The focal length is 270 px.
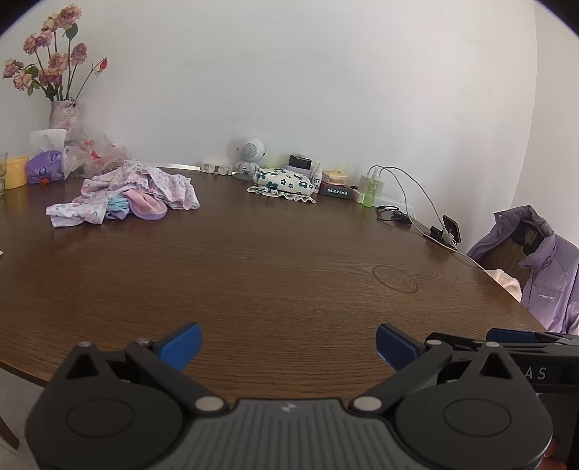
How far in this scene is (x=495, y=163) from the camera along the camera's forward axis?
3.011 feet

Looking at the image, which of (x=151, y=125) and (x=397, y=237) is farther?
(x=151, y=125)

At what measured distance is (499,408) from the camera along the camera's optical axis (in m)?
0.048

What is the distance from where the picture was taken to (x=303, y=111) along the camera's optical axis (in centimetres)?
77.1

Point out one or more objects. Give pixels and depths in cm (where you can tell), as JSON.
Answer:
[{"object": "purple jacket", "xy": [543, 282]}, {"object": "folded cloth", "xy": [284, 184], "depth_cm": 66.1}, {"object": "table", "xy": [290, 260], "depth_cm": 36.8}, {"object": "yellow cup", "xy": [15, 172]}, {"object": "crinkled plastic bag", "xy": [96, 152], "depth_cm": 63.1}]

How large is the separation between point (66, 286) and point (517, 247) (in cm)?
121.8

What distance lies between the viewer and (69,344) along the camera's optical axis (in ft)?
0.509

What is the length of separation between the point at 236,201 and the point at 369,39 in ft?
2.446

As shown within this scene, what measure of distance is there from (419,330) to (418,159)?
2.754 ft

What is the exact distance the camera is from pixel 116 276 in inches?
9.82

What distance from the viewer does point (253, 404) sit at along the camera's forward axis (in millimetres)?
56

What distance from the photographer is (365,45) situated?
0.668 meters

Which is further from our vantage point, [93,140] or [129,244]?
[93,140]

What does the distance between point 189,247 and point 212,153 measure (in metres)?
0.576

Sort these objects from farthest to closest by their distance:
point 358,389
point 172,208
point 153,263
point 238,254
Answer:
point 172,208 > point 238,254 > point 153,263 > point 358,389

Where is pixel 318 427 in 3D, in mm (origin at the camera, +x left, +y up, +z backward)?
(-6, -34, -49)

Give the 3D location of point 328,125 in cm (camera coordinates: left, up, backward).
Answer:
(-12.8, 45.0, -80.3)

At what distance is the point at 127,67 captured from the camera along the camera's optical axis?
0.590m
